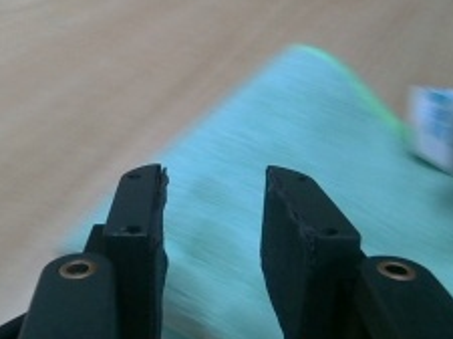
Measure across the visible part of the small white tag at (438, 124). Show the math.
Real size ≈ 2.5 cm
Edges: (430, 159), (448, 89)
Size in the image = √((448 - 430)² + (159 - 89)²) = 72 px
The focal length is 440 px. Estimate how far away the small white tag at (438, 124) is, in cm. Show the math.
Depth = focal length × real size / size in the image = 440 × 2.5 / 72 = 15.3 cm
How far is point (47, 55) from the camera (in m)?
0.206
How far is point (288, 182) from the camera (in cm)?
9.8
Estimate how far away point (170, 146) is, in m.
0.185
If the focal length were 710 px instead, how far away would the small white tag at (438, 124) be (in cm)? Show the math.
Depth = focal length × real size / size in the image = 710 × 2.5 / 72 = 24.7 cm
